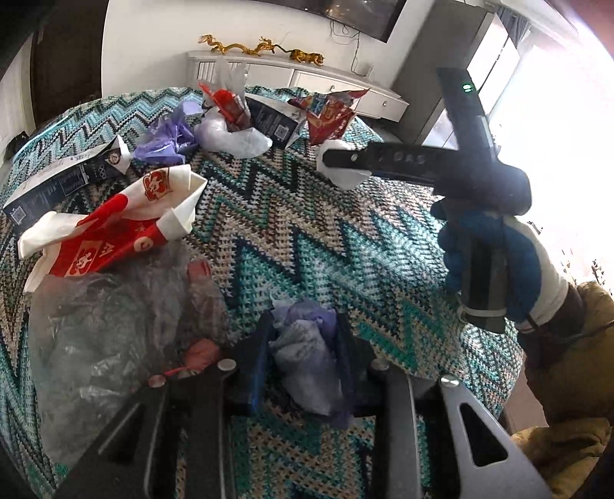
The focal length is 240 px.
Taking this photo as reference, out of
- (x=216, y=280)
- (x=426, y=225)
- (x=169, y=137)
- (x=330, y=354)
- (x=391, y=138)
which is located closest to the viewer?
(x=330, y=354)

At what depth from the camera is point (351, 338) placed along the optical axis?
97 mm

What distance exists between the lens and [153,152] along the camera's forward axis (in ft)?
0.430

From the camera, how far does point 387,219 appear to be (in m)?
0.223

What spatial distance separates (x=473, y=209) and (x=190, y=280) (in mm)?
178

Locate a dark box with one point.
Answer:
(65, 180)

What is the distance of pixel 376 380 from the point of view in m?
0.070

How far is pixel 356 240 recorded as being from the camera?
19.2cm

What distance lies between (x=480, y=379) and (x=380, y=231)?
0.175 metres

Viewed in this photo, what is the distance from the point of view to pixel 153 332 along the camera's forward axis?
98 millimetres

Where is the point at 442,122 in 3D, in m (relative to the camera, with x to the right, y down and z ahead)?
(1.242, -1.219, 1.577)

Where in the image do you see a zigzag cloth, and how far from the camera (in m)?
[307, 238], 0.177 m

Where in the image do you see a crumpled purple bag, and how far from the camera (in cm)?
(302, 349), 10.0 cm

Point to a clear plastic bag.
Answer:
(114, 326)

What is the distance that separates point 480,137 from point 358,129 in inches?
11.29

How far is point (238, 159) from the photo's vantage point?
0.211 metres

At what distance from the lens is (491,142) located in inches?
4.08

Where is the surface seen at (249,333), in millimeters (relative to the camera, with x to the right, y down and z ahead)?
(-30, 42, 124)

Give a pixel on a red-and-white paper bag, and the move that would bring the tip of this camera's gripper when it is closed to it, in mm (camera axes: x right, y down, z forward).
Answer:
[114,227], offset (-126, -56, -12)

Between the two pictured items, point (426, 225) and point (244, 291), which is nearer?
point (244, 291)

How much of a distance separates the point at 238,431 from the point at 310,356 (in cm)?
5.6

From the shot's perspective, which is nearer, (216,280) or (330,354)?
(330,354)
